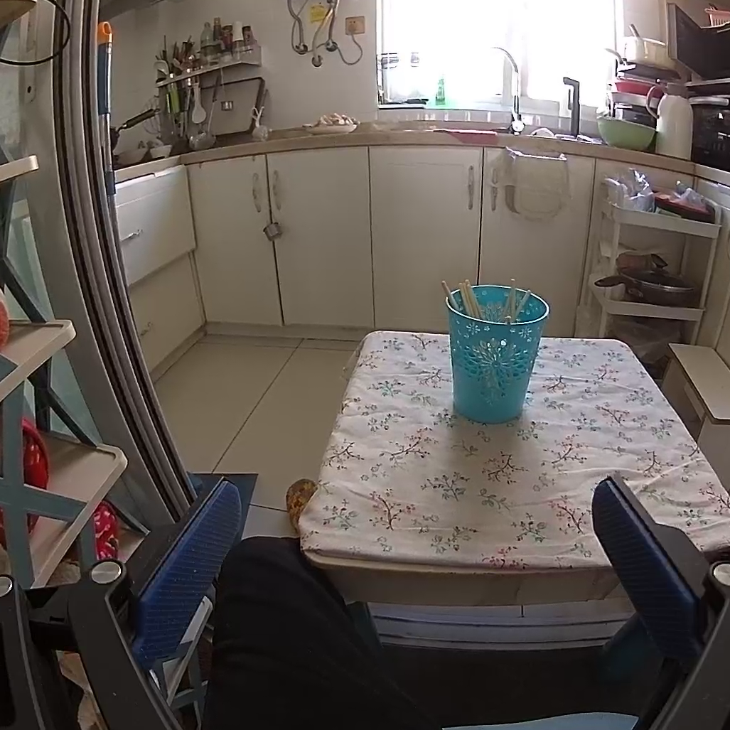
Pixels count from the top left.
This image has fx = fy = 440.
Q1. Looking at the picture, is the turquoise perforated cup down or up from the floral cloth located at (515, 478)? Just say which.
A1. Up

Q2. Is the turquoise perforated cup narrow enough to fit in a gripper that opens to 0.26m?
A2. Yes

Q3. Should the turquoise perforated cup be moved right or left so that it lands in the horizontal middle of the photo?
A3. Left

